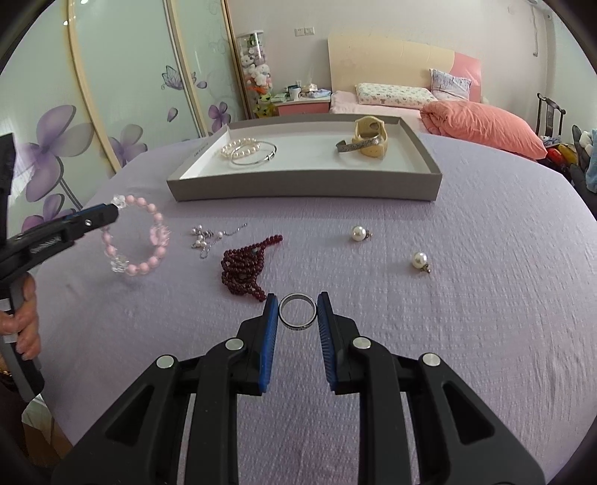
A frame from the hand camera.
Estimate the distance between the camera and the lilac-covered worktop at pixel (466, 299). A rough figure will do.

14 centimetres

The spot at pixel (244, 116) vs the grey tray at pixel (304, 186): is the first one farther from the camera? (yes/no)

Yes

Please report how much more distance separates the camera from the spot at pixel (193, 57) than from the spot at pixel (312, 129). A rough figure will do.

75 centimetres

distance from the grey tray at pixel (304, 186) to the lilac-covered worktop at pixel (466, 299)? A rough figure will do.

19 centimetres

depth of the spot at pixel (437, 338)
A rough figure will do.

13 centimetres

